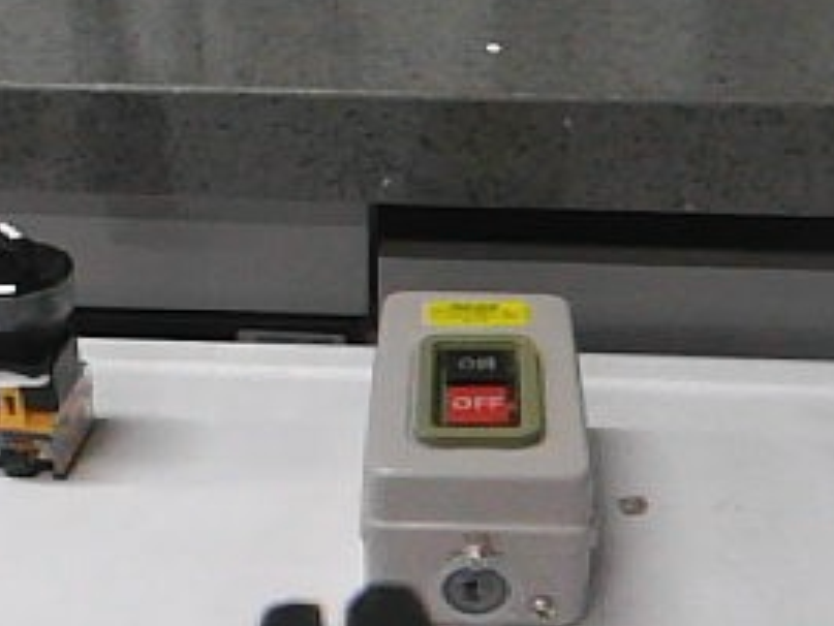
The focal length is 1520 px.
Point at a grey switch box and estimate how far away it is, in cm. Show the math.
Pixel: (479, 515)
Edge pixels: (364, 460), (590, 460)
Span in pixels = 590 - 364 = 226 px
Physical span: about 5.6 cm
Depth = focal length * physical span / span in pixels = 1520 * 5.6 / 226 = 37.7 cm
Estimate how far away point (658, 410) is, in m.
0.50
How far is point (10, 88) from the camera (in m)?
0.50
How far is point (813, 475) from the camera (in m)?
0.46
